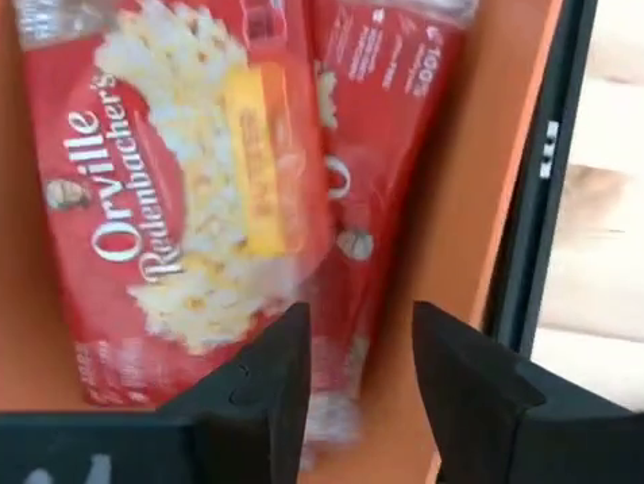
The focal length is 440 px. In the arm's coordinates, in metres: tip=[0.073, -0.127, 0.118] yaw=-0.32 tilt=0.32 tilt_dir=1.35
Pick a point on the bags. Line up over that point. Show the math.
Bags: at (188, 187)
Where the gripper would land: (358, 289)
Error right in the image ≈ -0.059 m
Error up in the image ≈ 0.035 m
Image right, in the arm's axes = (cos(yaw), sin(yaw)) = (cos(-0.32), sin(-0.32)) = (0.949, -0.315)
Image up, in the arm's axes = (-sin(yaw), cos(yaw)) = (0.315, 0.949)
Move = error right × image right + error up × image up = -0.059 × (0.949, -0.315) + 0.035 × (0.315, 0.949) = (-0.045, 0.052) m
Goal = tip + move = (0.073, -0.127) + (-0.045, 0.052) = (0.028, -0.075) m
Distance to move = √((-0.045)² + 0.052²) = 0.069 m
Lined up before moving (within 0.02 m)? 0.069 ≥ 0.02, so no
